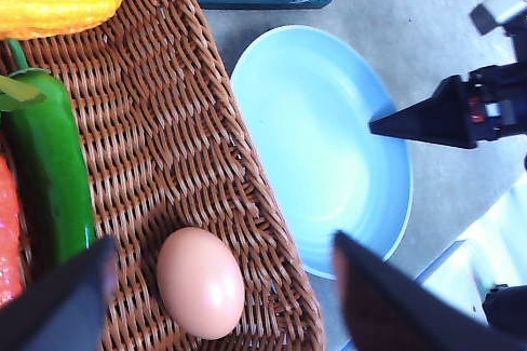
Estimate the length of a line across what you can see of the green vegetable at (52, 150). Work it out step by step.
True size ≈ 3.0 cm
Edges: (15, 158), (80, 145)
Apparent size = √((80 - 15)² + (158 - 145)²) = 66 px
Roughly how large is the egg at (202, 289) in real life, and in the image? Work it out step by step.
True size ≈ 5.8 cm
Edges: (182, 229), (218, 337)
Apparent size = √((218 - 182)² + (337 - 229)²) = 114 px
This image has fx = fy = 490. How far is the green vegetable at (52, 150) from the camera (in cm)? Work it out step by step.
Distance from the camera = focal length · true size / apparent size = 490 · 3.0 / 66 = 22.3 cm
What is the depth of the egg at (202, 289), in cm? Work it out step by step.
Distance from the camera = focal length · true size / apparent size = 490 · 5.8 / 114 = 24.9 cm
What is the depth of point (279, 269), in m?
0.278
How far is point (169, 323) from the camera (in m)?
0.274
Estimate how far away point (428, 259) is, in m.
0.484
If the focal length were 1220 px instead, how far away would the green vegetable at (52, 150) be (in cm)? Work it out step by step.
Distance from the camera = focal length · true size / apparent size = 1220 · 3.0 / 66 = 55.5 cm
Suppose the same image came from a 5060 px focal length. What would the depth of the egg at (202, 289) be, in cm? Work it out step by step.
Distance from the camera = focal length · true size / apparent size = 5060 · 5.8 / 114 = 257.4 cm
